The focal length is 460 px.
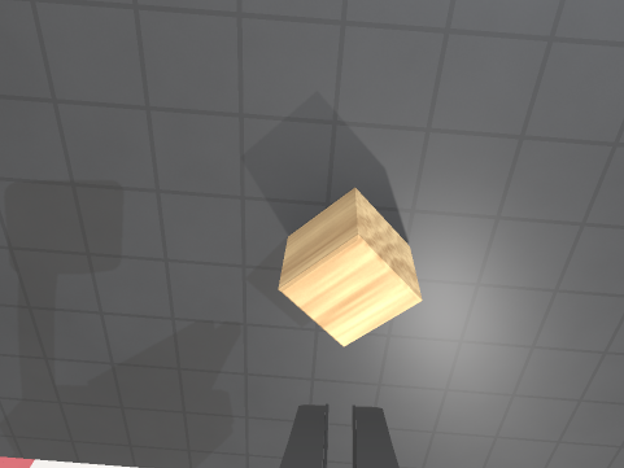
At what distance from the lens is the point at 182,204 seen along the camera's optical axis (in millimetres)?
220

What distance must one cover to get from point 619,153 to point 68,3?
0.23 m

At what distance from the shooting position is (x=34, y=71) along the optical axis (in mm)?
189

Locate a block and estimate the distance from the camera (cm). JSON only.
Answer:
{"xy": [349, 270], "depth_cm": 18.3}

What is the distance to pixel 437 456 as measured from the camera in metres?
0.32

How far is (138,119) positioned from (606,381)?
29.1 centimetres

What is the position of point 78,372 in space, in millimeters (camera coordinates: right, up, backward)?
(-143, -84, -289)

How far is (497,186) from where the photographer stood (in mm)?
205

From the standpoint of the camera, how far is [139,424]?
31.4 centimetres

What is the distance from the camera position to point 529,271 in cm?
23.0

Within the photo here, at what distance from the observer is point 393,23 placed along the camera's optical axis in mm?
171

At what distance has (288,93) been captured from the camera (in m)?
0.19

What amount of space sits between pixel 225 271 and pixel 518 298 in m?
0.15

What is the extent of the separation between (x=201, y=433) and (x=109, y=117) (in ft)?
0.72

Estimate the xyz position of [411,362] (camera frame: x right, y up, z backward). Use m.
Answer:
(0.058, -0.074, -0.269)
